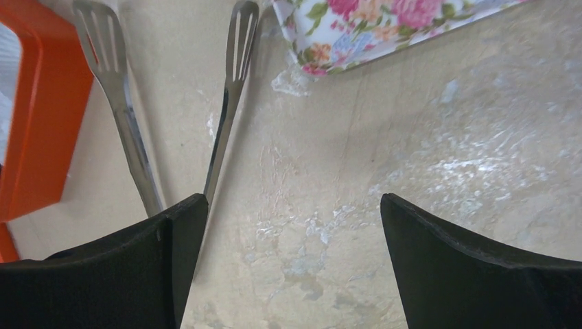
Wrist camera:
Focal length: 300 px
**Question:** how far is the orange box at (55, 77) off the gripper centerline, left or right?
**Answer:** left 19.5cm

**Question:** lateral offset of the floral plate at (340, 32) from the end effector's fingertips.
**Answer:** right 3.3cm

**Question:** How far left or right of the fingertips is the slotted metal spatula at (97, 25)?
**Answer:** left 16.6cm

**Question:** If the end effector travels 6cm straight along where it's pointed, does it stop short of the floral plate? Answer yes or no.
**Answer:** yes

